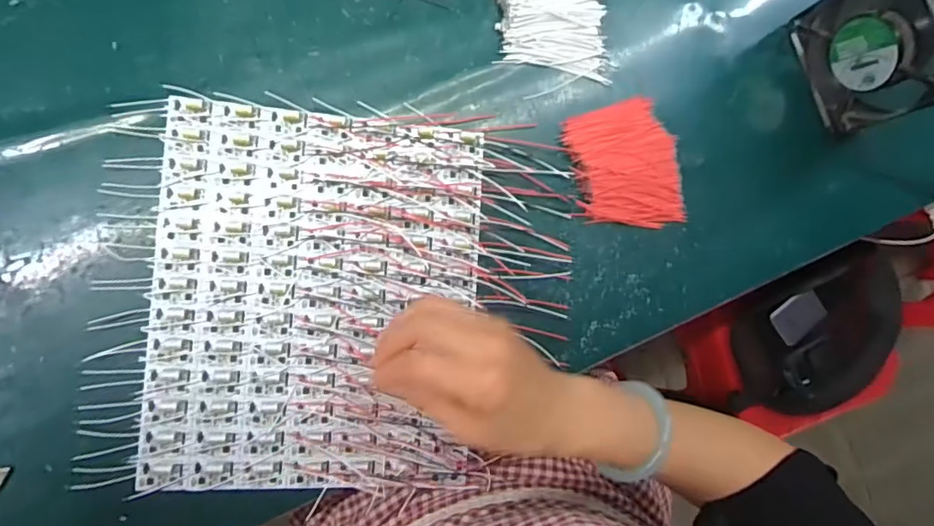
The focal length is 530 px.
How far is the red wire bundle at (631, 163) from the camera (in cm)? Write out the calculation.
Edge pixels: (617, 102), (658, 229)
True size ≈ 11.6 cm
Size in pixels = √((658 - 617)² + (229 - 102)²) = 133 px
Depth = focal length · true size / size in pixels = 530 · 11.6 / 133 = 46.2 cm
